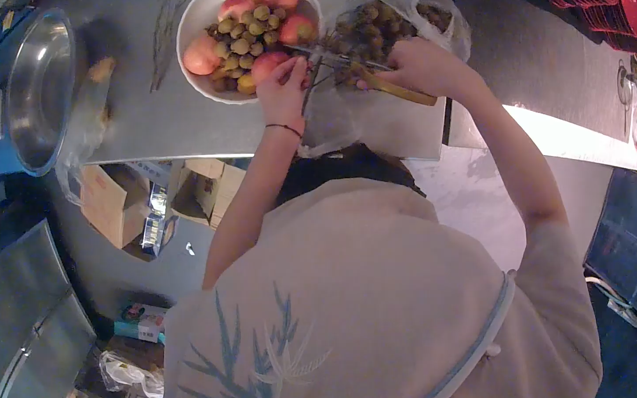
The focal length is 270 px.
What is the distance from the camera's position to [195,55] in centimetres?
35.8

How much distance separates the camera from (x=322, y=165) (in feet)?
1.59

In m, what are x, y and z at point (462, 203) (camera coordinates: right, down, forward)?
(0.827, 0.030, 1.411)

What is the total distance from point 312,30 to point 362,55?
8.8cm

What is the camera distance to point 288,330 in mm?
176

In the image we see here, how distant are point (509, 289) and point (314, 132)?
342 mm

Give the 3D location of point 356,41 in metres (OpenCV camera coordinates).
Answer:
(0.056, -0.251, 0.375)

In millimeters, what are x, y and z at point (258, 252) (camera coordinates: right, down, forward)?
(-52, 46, 227)

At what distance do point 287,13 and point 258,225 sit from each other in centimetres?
32.3

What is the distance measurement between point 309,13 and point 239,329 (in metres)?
0.43

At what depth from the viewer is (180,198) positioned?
111.8 centimetres

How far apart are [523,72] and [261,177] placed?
0.61 m

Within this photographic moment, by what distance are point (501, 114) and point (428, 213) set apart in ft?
0.52

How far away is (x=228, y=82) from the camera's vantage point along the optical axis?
0.42m

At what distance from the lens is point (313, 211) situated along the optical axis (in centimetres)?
25.7

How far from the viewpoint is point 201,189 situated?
124.8cm

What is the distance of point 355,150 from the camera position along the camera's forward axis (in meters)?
0.47

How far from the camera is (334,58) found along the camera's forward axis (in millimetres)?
372
